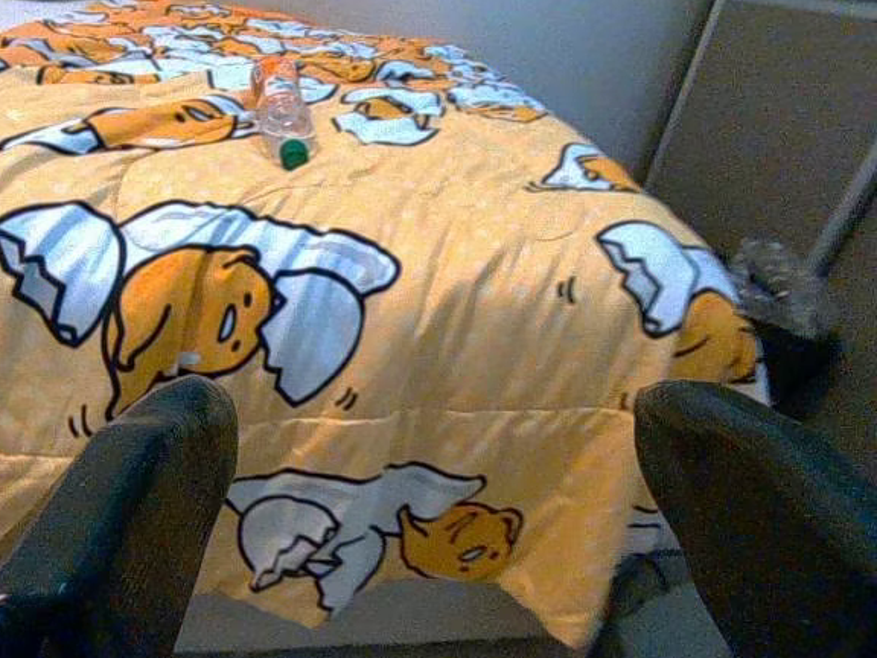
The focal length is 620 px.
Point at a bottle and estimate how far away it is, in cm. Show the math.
Pixel: (283, 114)
Edges: (257, 119), (306, 105)
Size in pixels = √((306 - 257)² + (119 - 105)²) = 51 px
Physical size ≈ 5.2 cm
Depth = focal length × physical size / size in pixels = 620 × 5.2 / 51 = 63.2 cm
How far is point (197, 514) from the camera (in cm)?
8.5
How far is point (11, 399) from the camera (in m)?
0.464
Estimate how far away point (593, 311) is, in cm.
52.5
